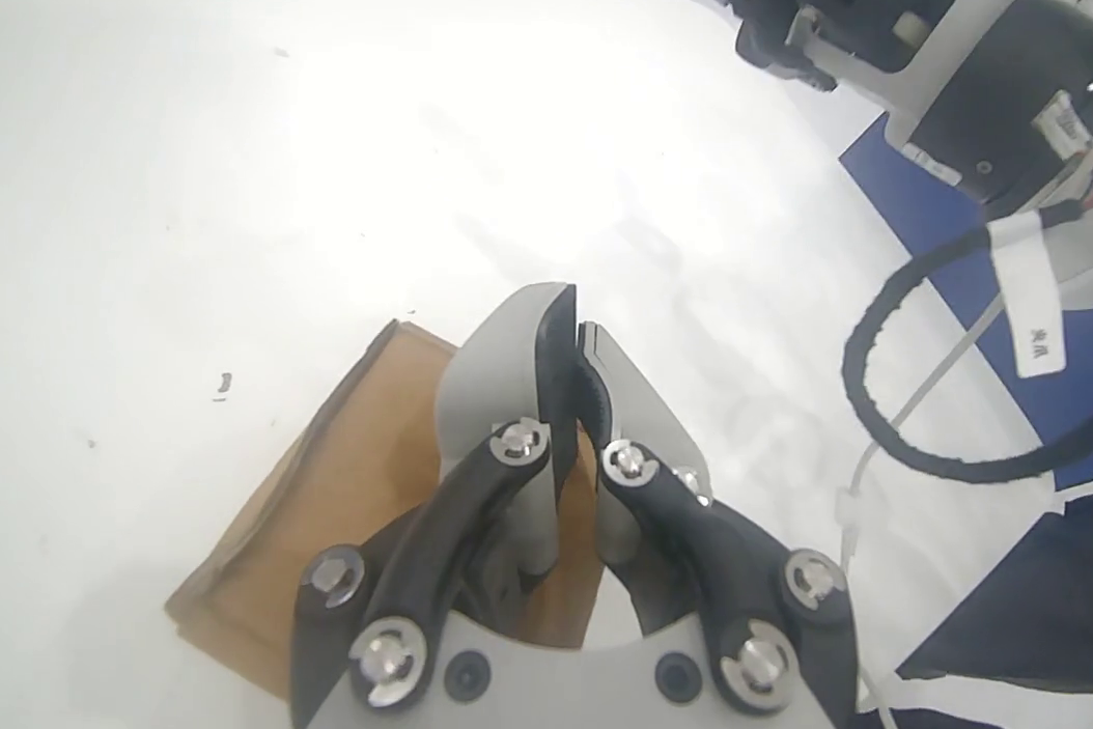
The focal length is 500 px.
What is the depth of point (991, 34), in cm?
12.5
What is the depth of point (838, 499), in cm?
26.8
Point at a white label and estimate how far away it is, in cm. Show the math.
Pixel: (1028, 282)
Edge pixels: (1012, 215), (1047, 373)
Apparent size = √((1047 − 1012)² + (373 − 215)²) = 162 px
True size ≈ 3.7 cm
Depth = focal length × true size / apparent size = 500 × 3.7 / 162 = 11.4 cm
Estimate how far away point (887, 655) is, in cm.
23.0
